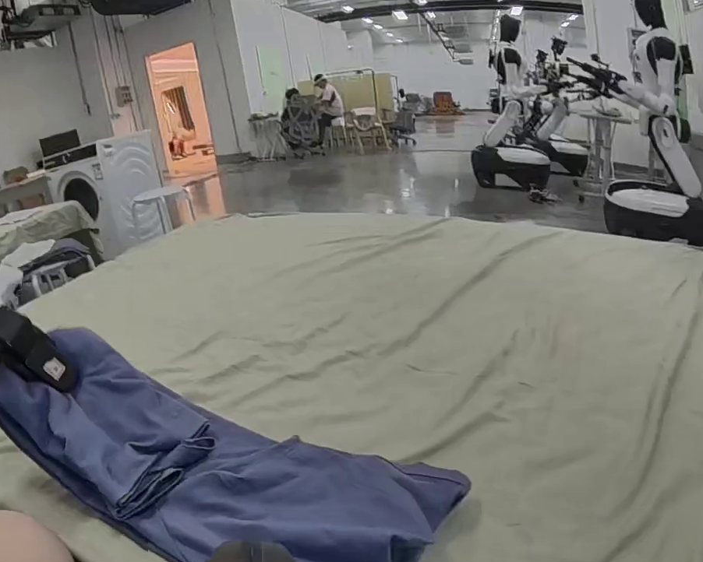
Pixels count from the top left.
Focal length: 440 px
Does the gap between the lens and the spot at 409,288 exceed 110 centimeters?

no

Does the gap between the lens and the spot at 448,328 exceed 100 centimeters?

no

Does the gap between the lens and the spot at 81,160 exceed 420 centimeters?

no

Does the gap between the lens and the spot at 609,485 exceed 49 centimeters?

no

